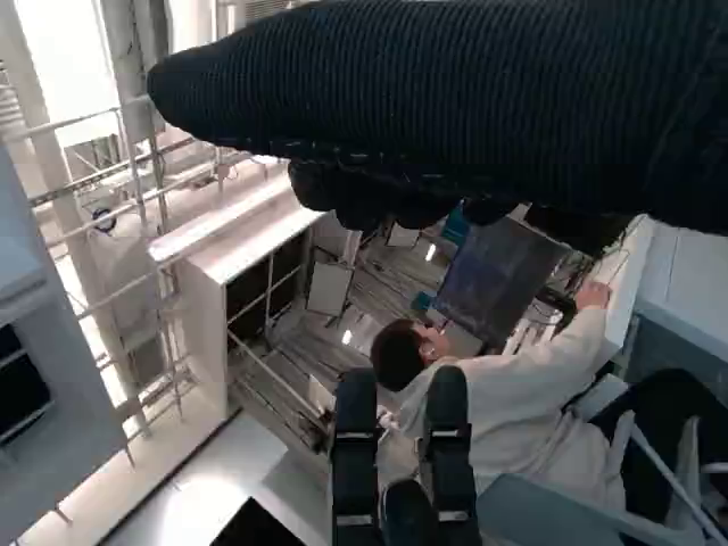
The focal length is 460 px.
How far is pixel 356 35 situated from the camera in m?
0.062

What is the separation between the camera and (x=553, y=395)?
882mm

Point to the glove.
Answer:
[478, 102]

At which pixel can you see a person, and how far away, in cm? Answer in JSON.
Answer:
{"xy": [501, 398], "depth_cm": 86.1}

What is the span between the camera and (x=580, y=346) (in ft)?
2.901
